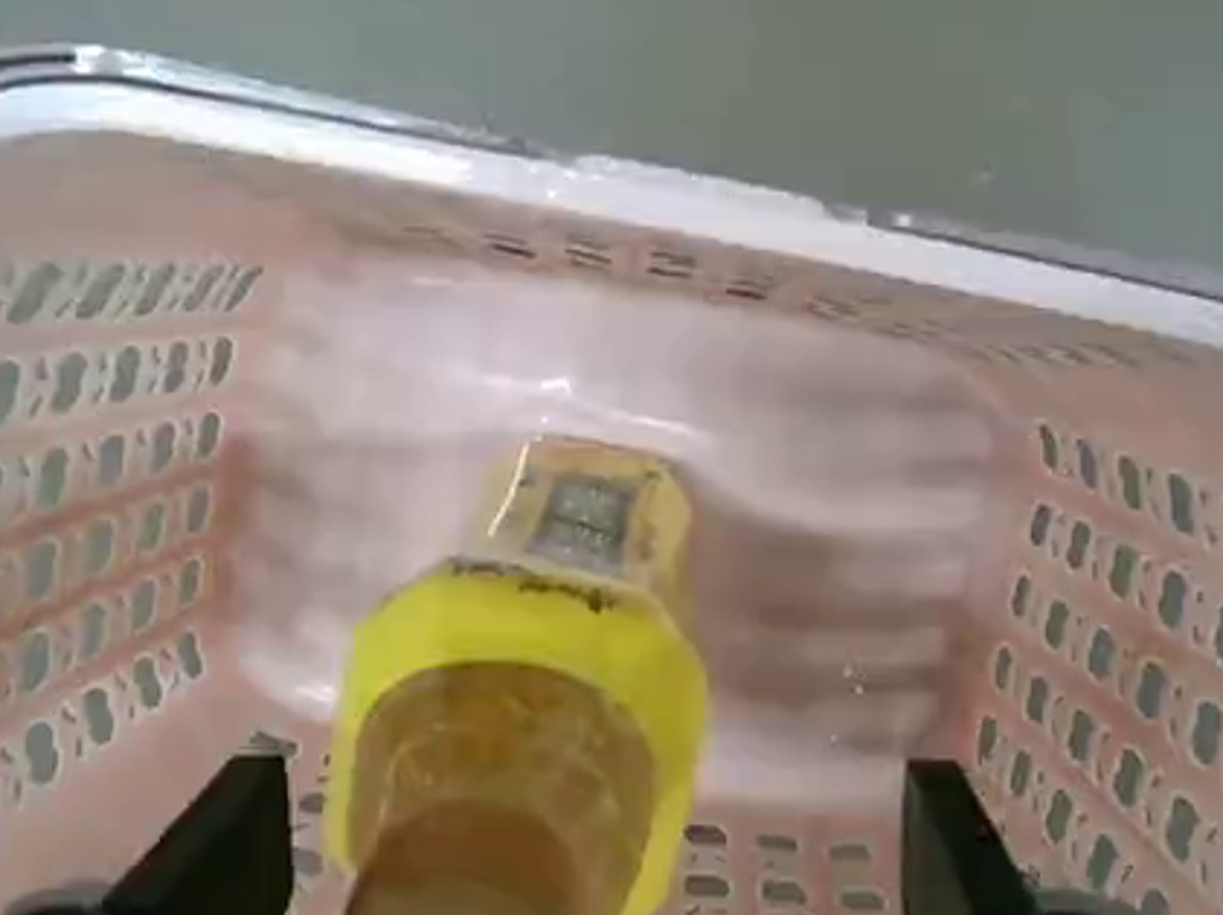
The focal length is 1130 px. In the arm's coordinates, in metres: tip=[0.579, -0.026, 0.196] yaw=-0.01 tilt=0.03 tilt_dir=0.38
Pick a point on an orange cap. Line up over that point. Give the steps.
Orange cap: pixel (489, 823)
Where the gripper would land: (602, 771)
Offset right in the image ≈ -0.014 m
Offset up in the image ≈ 0.000 m
Image right, in the arm's axes = (cos(yaw), sin(yaw)) = (cos(-0.01), sin(-0.01)) = (1.000, -0.010)
Image up, in the arm's axes = (-sin(yaw), cos(yaw)) = (0.010, 1.000)
Move = offset right × image right + offset up × image up = -0.014 × (1.000, -0.010) + 0.000 × (0.010, 1.000) = (-0.014, 0.000) m
New position = tip + move = (0.579, -0.026) + (-0.014, 0.000) = (0.565, -0.026) m
Distance to move = √((-0.014)² + 0.000²) = 0.014 m
Lined up already (within 0.02 m)? 0.014 < 0.02, so yes
